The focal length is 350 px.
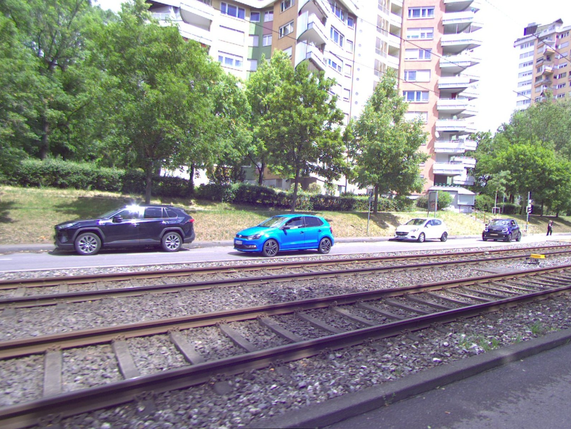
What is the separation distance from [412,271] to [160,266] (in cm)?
654

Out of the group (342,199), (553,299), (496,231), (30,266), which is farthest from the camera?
(342,199)

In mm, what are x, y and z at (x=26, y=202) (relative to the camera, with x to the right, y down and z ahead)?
(-13671, -622, 18465)

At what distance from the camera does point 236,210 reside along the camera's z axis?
69.3ft

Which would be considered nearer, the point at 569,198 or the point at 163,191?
the point at 163,191

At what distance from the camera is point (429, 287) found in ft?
25.0

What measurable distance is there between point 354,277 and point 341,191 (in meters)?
30.9

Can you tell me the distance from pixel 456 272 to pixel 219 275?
6442mm

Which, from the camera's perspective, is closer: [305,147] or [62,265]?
[62,265]

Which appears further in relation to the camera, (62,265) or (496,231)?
(496,231)

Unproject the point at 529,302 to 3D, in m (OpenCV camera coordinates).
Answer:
(4.52, 1.56, 6.52)

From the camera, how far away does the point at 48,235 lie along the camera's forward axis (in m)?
13.9

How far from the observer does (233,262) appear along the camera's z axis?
9676 mm

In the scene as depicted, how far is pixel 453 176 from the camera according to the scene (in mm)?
57248

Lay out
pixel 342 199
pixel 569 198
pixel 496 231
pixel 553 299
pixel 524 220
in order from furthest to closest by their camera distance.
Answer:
1. pixel 569 198
2. pixel 524 220
3. pixel 342 199
4. pixel 496 231
5. pixel 553 299

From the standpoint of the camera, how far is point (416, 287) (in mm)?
7423

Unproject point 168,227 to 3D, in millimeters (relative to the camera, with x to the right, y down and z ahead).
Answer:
(-4343, 476, 12987)

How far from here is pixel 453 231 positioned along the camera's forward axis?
2881cm

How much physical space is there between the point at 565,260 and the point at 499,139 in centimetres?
5036

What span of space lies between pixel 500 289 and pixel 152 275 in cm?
782

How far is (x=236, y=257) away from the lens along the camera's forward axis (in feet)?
33.1

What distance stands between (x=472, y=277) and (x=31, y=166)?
74.8 feet

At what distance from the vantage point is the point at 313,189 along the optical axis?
29596 mm
